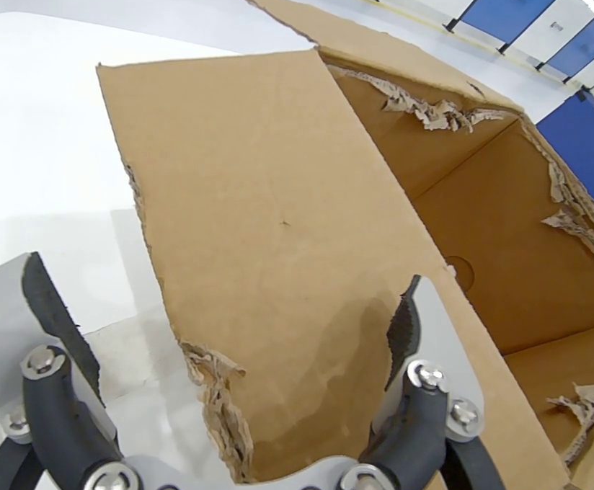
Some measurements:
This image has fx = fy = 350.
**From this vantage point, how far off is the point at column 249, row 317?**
11.5 centimeters

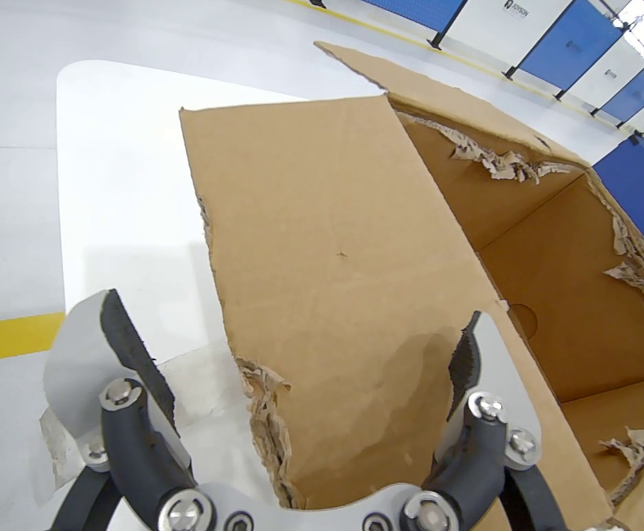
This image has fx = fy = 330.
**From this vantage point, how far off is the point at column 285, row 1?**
255.5 centimeters

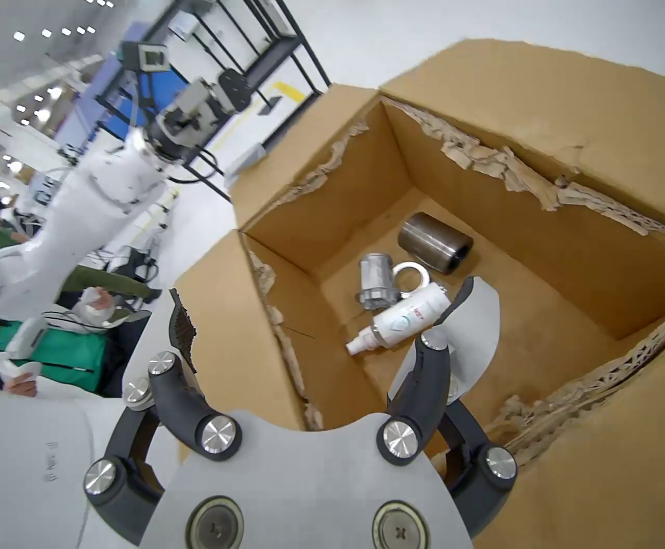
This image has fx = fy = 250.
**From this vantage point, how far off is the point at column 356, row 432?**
6.1 centimeters

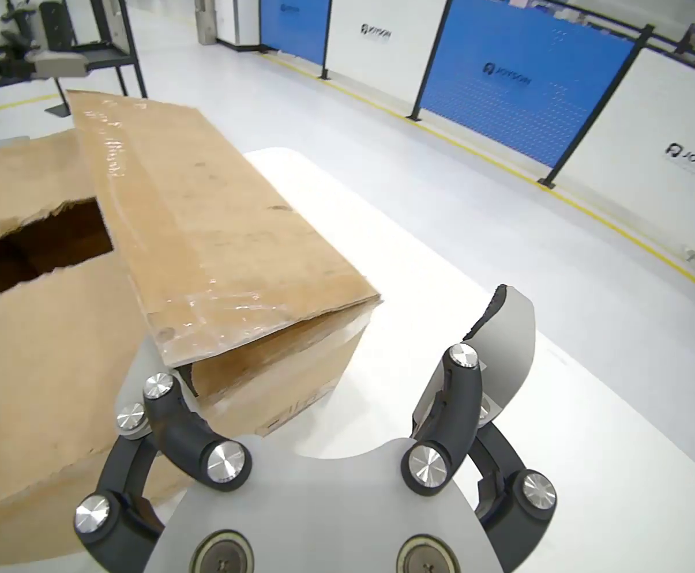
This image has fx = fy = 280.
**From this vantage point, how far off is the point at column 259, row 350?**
13.8 centimeters

